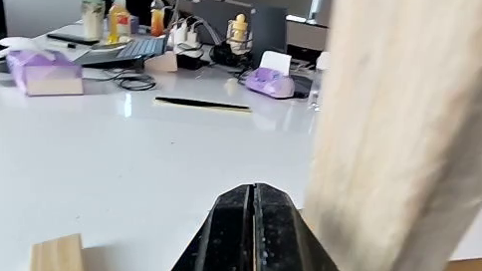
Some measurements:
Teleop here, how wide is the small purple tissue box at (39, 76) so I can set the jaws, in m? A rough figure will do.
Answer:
0.07
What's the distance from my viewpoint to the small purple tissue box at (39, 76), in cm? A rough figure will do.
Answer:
54
